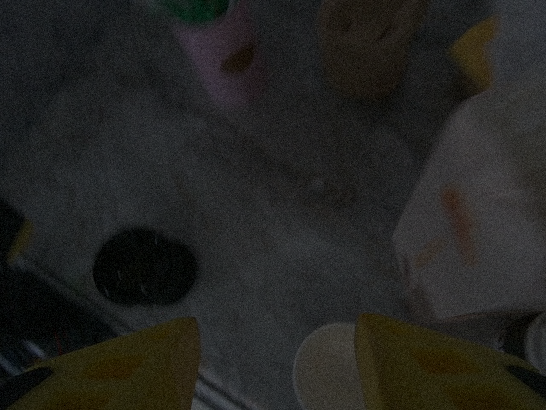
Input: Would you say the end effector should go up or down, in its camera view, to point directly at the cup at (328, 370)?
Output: down
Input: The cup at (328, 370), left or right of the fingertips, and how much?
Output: 0.064 m right
